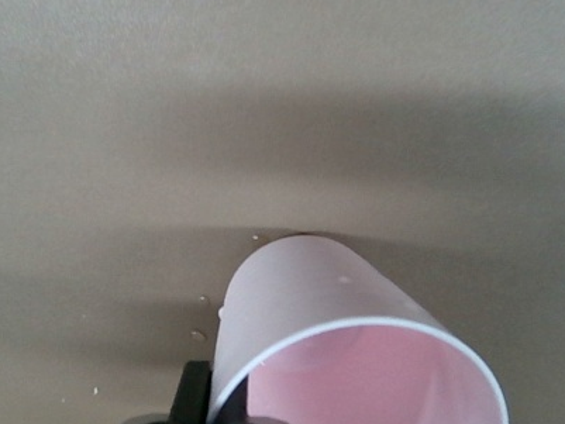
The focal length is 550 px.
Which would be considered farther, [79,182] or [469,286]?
[469,286]

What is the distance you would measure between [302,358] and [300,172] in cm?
7.5

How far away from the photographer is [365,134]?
0.656 ft

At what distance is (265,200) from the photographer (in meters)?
0.205

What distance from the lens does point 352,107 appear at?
7.76 inches

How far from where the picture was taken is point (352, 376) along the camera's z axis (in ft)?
0.669

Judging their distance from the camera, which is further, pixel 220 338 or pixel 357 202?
pixel 357 202

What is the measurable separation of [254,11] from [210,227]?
79 millimetres

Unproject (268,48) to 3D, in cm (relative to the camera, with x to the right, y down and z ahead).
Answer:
(-0.5, -5.7, 19.0)

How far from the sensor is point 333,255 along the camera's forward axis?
0.185 metres

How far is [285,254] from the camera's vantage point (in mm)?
189

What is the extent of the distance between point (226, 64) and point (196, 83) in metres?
0.013

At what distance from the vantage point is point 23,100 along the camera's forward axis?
19.0 cm

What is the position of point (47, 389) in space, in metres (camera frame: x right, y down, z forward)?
(-0.098, 0.074, 0.221)

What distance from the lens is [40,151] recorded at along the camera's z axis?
0.195 metres

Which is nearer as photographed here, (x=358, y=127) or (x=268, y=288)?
(x=268, y=288)

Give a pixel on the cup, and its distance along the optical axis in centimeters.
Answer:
(358, 386), 19.9 centimeters

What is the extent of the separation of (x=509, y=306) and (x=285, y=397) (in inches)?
3.78
